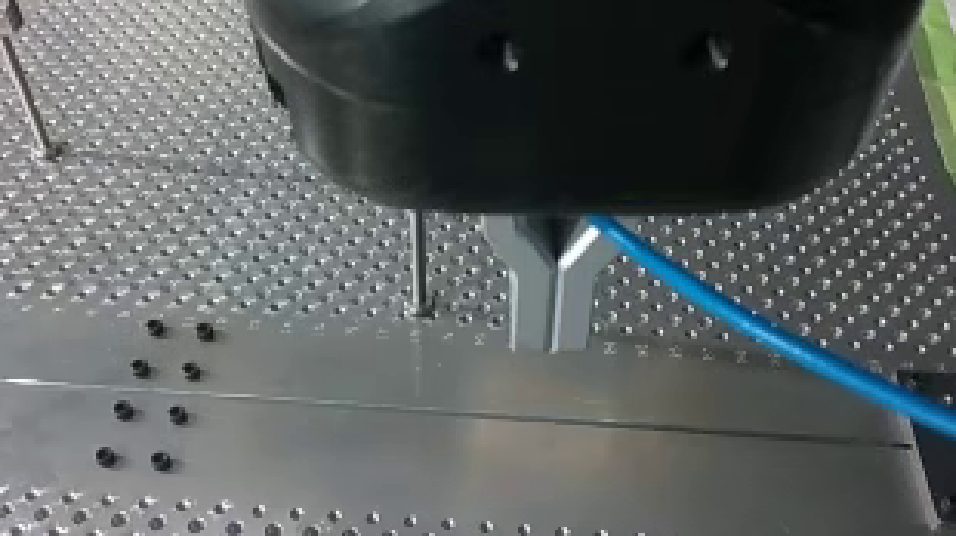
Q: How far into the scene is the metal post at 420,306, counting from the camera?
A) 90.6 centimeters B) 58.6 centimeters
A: B
